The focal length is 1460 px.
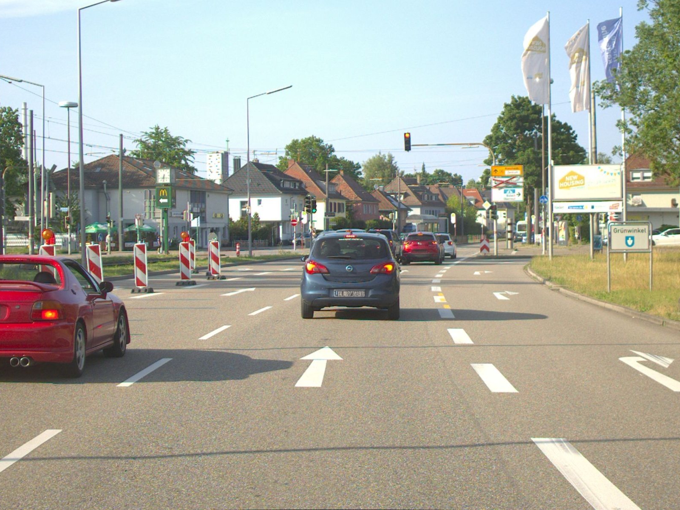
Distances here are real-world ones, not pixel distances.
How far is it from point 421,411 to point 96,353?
13.3 ft

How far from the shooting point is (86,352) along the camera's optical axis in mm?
14462

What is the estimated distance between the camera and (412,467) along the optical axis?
30.9 ft

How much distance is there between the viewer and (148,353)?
17.7 meters

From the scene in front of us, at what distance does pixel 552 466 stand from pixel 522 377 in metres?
5.78

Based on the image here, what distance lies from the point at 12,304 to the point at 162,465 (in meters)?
4.43

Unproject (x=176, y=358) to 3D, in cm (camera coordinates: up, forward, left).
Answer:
(-119, 1698, 190)

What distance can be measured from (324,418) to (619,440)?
2431mm

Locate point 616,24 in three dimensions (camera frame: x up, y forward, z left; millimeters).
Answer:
(10045, 63935, -12148)

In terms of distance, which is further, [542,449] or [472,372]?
[472,372]

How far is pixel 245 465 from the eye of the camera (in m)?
9.47

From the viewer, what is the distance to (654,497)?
8421mm

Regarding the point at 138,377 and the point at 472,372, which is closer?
the point at 138,377

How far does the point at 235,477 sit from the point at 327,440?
1.53 meters

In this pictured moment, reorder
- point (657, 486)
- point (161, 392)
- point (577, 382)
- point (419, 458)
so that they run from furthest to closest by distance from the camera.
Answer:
point (577, 382)
point (161, 392)
point (419, 458)
point (657, 486)

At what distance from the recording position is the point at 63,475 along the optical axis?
8982 millimetres

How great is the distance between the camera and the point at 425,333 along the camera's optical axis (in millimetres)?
21621

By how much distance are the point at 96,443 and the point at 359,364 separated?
21.2 feet

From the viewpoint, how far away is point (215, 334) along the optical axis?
20.8 metres

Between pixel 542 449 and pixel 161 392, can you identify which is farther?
pixel 161 392

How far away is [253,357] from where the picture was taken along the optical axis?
17.4 metres

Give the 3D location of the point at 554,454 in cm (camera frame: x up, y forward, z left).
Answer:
(-136, 1003, -147)

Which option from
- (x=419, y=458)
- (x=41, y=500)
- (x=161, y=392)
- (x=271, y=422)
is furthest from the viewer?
(x=161, y=392)
